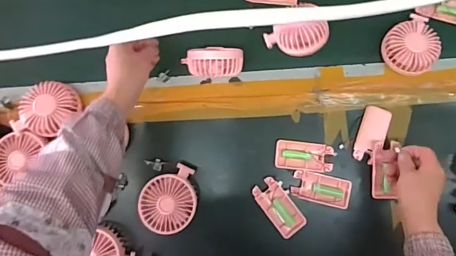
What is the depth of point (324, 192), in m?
0.617
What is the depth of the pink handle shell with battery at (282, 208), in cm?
61.0
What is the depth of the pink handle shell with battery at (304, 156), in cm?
63.3
